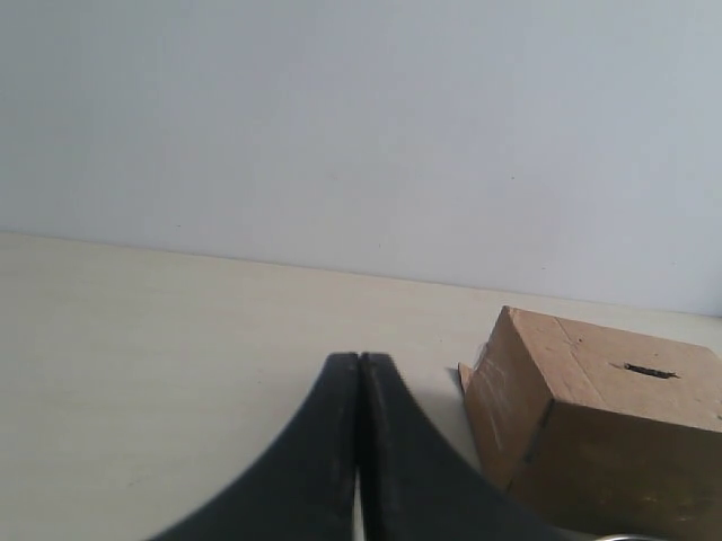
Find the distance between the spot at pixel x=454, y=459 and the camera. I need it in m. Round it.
Depth: 0.08 m.
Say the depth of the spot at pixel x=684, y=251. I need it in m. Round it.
Roughly 0.85 m from the viewpoint.
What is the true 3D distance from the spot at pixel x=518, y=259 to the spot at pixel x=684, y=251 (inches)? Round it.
Straight line: 11 in.
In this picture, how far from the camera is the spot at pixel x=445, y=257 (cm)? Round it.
Depth: 77 cm.
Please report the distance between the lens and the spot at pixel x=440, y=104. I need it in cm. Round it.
I'd say 67 cm.
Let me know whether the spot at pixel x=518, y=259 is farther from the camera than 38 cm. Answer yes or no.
Yes.
